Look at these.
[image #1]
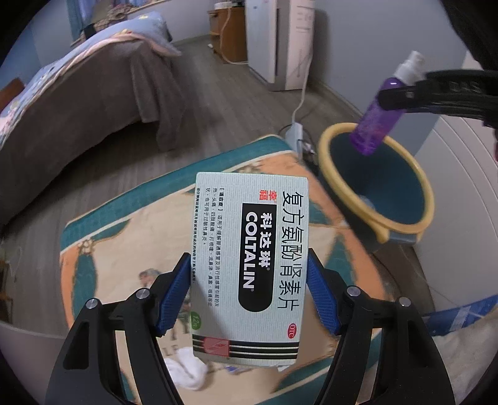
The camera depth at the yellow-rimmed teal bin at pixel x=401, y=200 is 33.9 cm.
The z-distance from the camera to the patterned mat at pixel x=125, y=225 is 27.0 cm.
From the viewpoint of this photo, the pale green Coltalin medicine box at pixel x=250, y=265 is 10.4 cm away.
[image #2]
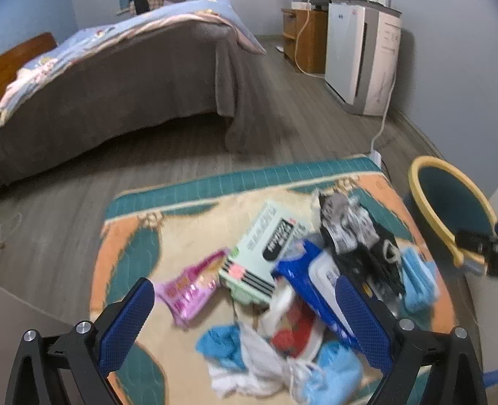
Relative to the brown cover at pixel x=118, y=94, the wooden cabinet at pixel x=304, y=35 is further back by 53.6 cm.
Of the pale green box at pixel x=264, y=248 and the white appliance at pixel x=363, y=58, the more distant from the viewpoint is the white appliance.
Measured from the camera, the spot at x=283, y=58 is 173.2 cm away.
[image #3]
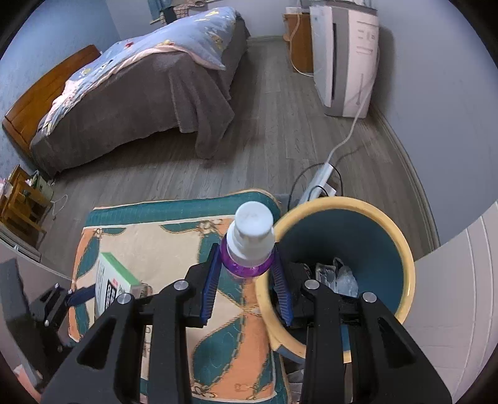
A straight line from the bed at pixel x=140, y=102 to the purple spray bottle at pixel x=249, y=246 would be 81.5 cm long.
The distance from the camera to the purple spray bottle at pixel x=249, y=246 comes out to 8.5 cm.
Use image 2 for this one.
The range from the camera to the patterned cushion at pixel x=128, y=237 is 31.3 cm.
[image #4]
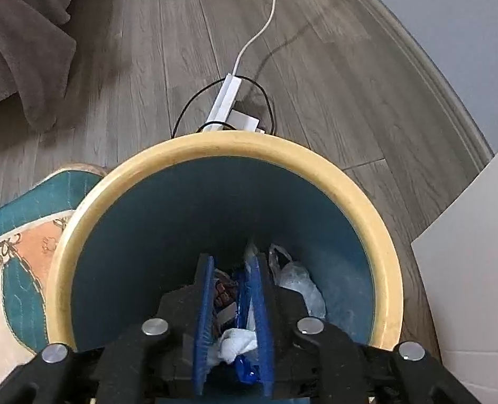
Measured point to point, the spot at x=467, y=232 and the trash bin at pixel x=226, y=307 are 28.8 cm apart.
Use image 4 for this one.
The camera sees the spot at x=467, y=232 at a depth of 27.5 cm.
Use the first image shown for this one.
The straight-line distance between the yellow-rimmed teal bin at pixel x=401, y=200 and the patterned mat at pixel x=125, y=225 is 56.5 cm.
